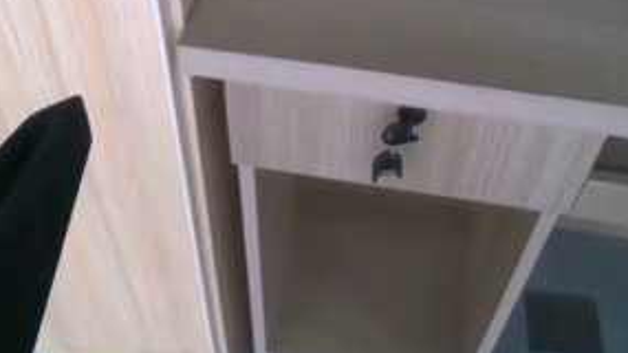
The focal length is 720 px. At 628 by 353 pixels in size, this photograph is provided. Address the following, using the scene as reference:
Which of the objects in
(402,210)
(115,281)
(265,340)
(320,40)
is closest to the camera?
(320,40)

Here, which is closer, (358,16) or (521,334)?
(358,16)

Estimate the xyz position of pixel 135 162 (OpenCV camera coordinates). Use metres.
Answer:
(-0.159, -0.011, 0.639)

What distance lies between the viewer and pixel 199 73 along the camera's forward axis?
53.4 cm

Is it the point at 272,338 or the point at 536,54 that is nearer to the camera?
the point at 536,54

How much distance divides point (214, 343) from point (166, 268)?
0.175 m

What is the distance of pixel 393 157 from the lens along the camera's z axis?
55.8cm

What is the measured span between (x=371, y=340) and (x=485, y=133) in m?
0.537

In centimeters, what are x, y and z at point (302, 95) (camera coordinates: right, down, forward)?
(-0.8, -6.0, 55.1)

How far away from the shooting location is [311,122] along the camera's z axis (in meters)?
0.573

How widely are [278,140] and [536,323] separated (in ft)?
2.418

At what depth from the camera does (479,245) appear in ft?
3.129

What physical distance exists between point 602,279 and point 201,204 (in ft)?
2.661

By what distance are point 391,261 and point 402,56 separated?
2.007 feet

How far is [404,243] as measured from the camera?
1108 millimetres

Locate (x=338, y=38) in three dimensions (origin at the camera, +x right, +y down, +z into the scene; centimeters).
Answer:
(1.8, -10.0, 52.8)

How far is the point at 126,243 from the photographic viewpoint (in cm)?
75.2

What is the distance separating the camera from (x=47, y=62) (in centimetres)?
55.5

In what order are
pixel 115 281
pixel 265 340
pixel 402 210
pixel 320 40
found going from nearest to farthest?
pixel 320 40 → pixel 115 281 → pixel 265 340 → pixel 402 210

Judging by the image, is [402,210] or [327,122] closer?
[327,122]

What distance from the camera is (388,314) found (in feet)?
3.430

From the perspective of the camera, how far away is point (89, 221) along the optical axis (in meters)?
0.725

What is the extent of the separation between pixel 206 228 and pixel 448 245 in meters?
0.501
